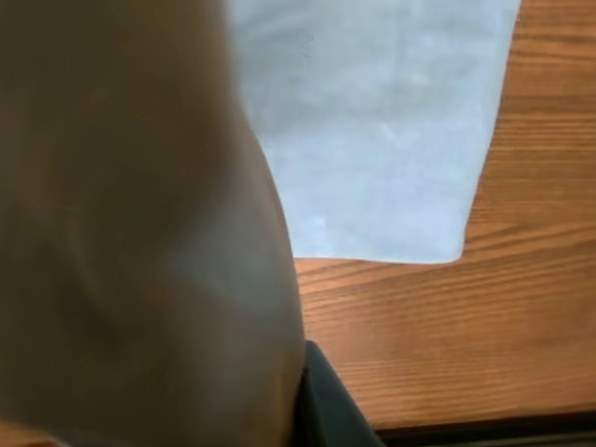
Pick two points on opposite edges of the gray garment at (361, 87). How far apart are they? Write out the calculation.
Real size: about 14.2 cm
Opposite edges: (241, 87), (501, 87)
Apparent size = 501 - 241 = 260 px
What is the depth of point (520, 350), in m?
0.395
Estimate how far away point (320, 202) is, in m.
0.282
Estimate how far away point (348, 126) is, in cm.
26.4
